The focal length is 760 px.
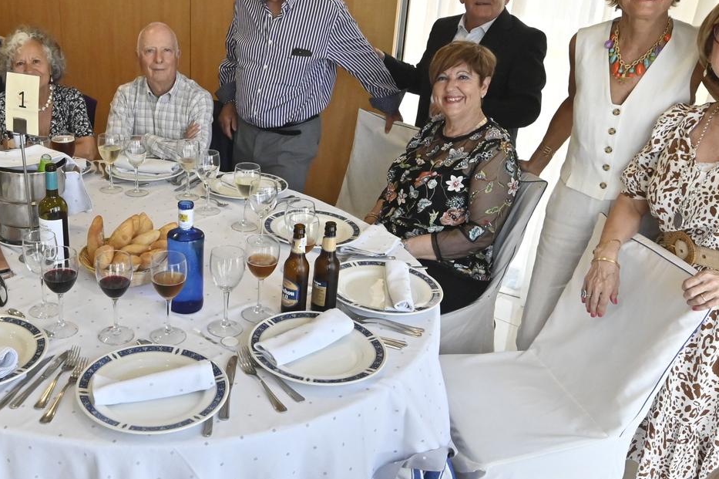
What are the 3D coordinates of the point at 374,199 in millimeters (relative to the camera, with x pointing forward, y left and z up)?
(3295, -45, 170)

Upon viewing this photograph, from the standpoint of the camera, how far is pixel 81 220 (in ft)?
7.74

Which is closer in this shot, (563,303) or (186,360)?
(186,360)

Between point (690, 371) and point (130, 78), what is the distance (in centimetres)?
437

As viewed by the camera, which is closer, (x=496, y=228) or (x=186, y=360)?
(x=186, y=360)

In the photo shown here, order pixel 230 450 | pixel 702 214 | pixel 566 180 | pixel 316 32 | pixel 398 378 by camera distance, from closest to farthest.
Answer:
pixel 230 450 < pixel 398 378 < pixel 702 214 < pixel 566 180 < pixel 316 32

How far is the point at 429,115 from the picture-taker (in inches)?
124

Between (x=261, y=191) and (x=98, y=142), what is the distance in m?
1.82

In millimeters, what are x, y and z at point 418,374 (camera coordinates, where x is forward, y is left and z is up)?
(1756, -122, -304)

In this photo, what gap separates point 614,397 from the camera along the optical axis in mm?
2196

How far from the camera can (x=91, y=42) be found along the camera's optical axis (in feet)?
18.1

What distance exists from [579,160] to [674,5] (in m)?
0.56

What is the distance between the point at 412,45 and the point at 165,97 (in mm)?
1488

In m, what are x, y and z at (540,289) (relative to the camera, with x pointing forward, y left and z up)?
(2.99, -0.65, -0.19)

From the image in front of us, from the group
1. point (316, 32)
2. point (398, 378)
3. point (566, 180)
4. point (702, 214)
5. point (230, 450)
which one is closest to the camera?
point (230, 450)

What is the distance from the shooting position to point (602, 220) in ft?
9.20

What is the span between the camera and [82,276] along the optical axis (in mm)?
1972

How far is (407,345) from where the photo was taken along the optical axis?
1820mm

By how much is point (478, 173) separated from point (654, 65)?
629 millimetres

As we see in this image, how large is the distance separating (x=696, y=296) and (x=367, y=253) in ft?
2.72

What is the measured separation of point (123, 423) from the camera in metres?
1.38

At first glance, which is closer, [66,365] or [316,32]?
[66,365]

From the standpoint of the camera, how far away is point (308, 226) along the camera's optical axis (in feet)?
7.64
